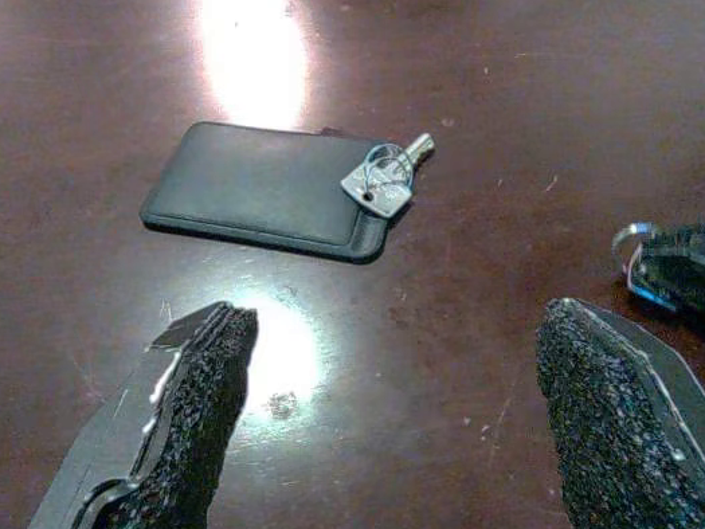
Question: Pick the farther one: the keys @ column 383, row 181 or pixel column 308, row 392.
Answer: the keys @ column 383, row 181

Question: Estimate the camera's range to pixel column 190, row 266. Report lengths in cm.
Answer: about 22.0 cm

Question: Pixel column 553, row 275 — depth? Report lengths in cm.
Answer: about 20.9 cm

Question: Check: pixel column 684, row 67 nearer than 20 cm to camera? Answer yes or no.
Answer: no

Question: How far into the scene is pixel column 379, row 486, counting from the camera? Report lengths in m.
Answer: about 0.168 m

